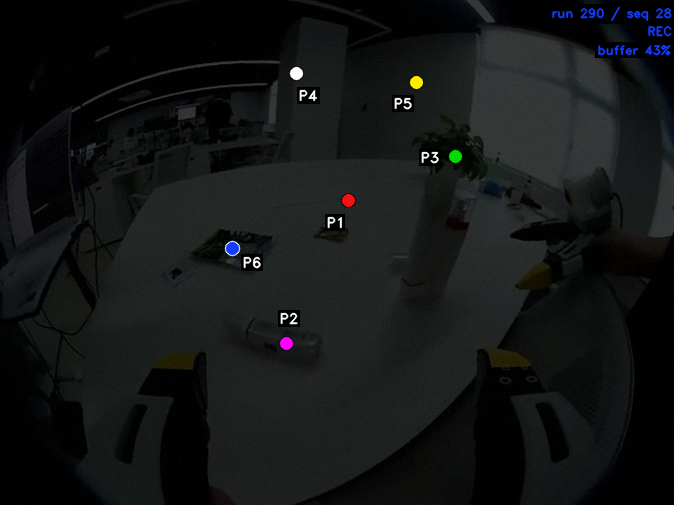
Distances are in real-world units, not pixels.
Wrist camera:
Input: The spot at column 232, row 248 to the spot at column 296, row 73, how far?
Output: 292.9 cm.
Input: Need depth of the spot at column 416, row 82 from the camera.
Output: 226.7 cm.
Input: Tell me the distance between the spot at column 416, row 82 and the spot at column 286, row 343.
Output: 333.7 cm.
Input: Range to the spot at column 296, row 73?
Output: 215.8 cm.
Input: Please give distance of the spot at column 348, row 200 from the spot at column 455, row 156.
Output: 61.9 cm.
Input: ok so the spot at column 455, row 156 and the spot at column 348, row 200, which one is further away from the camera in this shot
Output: The spot at column 455, row 156.
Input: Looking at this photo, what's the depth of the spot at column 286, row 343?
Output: 22.1 cm.
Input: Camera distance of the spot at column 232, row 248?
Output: 39.5 cm.
